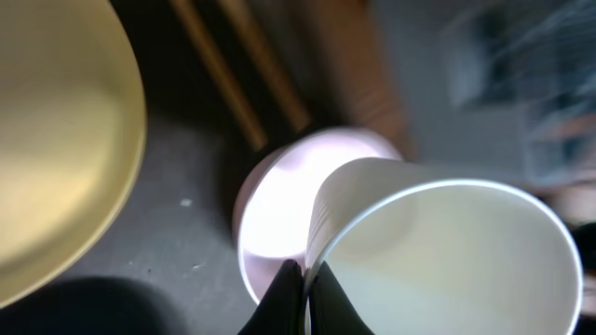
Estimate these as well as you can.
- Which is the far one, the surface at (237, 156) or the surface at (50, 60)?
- the surface at (237, 156)
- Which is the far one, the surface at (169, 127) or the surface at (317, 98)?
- the surface at (317, 98)
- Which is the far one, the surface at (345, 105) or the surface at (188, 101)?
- the surface at (345, 105)
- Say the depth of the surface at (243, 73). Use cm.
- 19 cm
